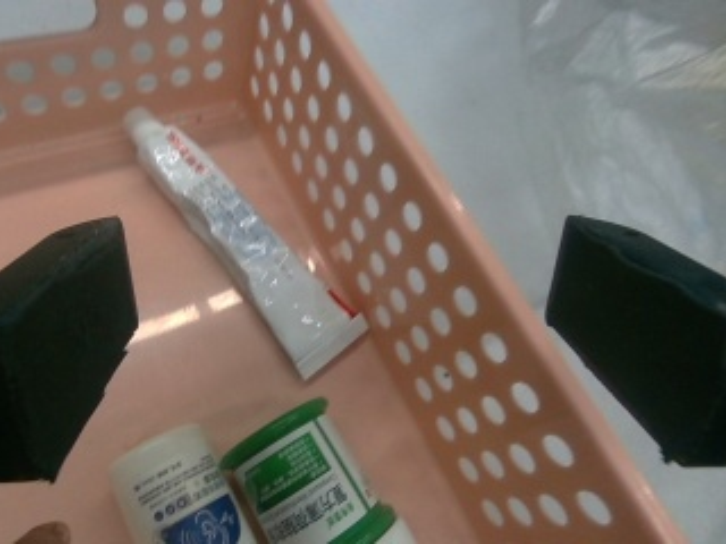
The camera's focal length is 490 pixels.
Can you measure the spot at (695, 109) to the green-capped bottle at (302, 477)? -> 13.0 inches.
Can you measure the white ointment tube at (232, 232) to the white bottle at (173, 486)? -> 3.7 inches.
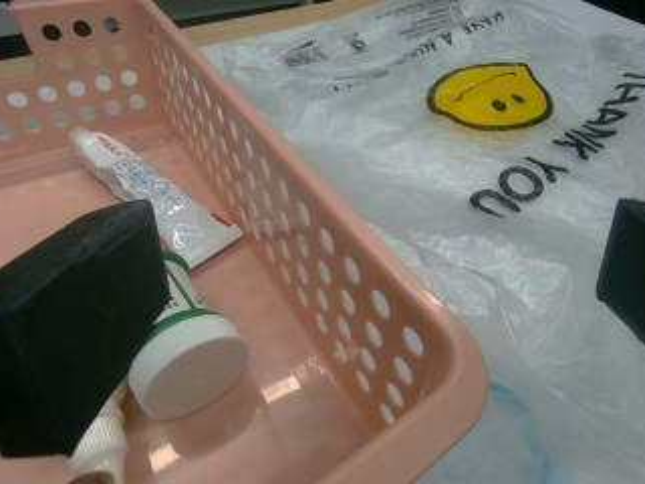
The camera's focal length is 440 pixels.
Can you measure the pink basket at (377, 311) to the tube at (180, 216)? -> 5.5 inches.
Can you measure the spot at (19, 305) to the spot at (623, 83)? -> 17.8 inches.
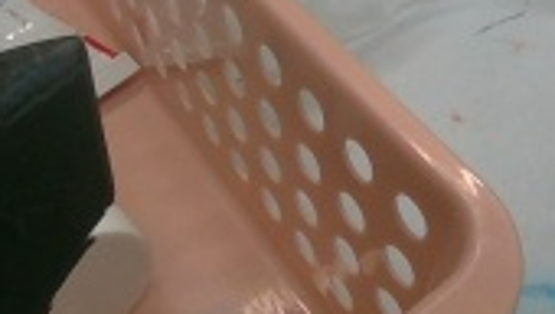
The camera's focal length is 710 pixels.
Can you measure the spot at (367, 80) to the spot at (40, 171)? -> 2.5 inches.
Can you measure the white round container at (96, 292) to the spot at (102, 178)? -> 3.6 inches.
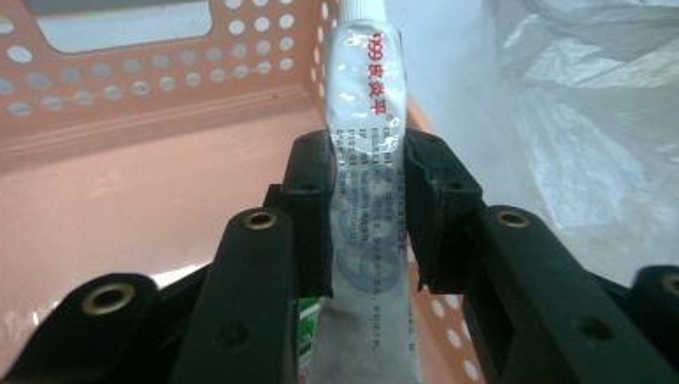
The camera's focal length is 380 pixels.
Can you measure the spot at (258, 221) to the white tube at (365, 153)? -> 1.3 inches.
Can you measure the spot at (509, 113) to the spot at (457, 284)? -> 9.4 inches.
